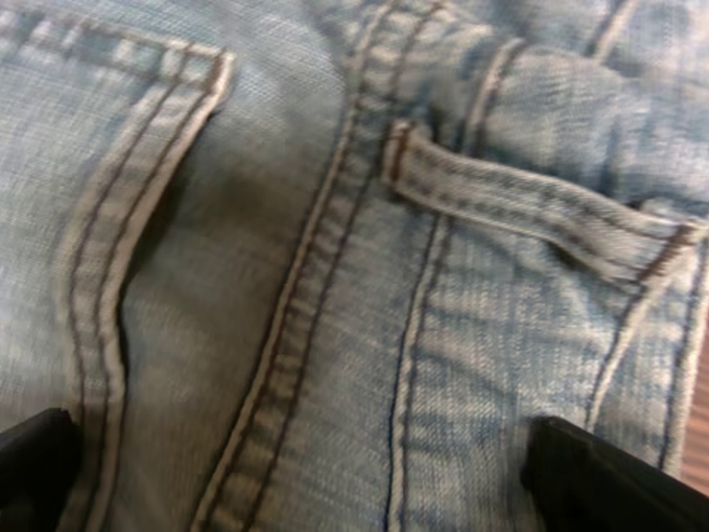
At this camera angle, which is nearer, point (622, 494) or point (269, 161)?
point (622, 494)

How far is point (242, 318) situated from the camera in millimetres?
105

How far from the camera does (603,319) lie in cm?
10.9

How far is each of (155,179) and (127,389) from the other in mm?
46

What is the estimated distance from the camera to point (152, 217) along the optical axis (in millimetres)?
103

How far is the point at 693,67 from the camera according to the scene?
0.124 metres

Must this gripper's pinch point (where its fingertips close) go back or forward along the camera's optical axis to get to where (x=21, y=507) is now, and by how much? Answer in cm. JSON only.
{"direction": "back", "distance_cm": 1.9}

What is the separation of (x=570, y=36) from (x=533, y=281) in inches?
2.52

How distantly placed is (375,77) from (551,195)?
0.048 m

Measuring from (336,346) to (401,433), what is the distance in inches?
0.89

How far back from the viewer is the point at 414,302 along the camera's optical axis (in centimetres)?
10.7

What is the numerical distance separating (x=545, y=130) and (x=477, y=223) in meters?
0.026

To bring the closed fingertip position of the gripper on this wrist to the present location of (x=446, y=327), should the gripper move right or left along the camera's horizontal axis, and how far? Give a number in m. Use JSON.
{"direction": "right", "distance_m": 0.029}

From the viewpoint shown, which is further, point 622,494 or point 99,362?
point 99,362

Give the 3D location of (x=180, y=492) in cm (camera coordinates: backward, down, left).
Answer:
(-9.7, 4.8, 3.6)

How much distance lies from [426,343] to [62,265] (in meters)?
0.081

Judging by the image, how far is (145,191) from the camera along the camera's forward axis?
0.103 m

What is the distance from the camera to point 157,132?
0.105 m

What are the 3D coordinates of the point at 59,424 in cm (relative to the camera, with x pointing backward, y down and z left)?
(-8.4, 3.0, 5.5)

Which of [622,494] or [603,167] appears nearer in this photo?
[622,494]

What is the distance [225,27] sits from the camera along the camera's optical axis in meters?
0.113

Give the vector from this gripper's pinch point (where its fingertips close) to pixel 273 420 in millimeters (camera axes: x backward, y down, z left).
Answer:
(-8, -1, 8)

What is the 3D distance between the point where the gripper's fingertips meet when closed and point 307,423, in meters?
0.009

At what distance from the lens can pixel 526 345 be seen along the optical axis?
0.105m

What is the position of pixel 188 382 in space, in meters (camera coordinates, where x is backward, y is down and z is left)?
(-0.102, 0.025, 0.036)
